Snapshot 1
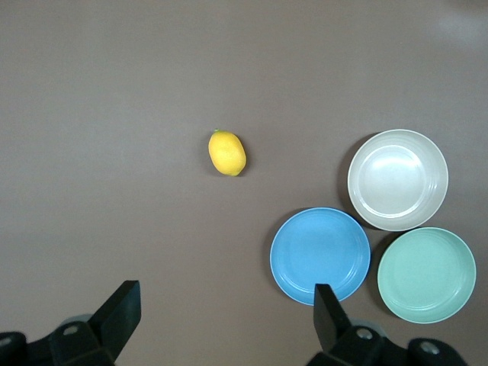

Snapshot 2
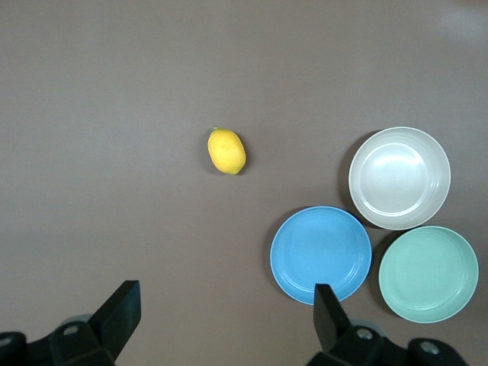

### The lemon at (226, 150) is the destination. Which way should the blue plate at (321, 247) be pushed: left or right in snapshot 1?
left

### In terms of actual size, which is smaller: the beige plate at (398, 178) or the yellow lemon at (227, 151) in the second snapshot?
yellow lemon

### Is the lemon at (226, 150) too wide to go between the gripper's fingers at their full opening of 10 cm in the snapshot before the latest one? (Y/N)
N

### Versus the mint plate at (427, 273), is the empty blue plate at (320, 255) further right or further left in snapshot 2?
left

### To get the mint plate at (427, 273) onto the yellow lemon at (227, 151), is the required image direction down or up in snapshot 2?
up

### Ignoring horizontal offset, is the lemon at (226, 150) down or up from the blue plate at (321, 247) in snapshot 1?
up

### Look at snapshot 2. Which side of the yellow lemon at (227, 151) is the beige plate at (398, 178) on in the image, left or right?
right

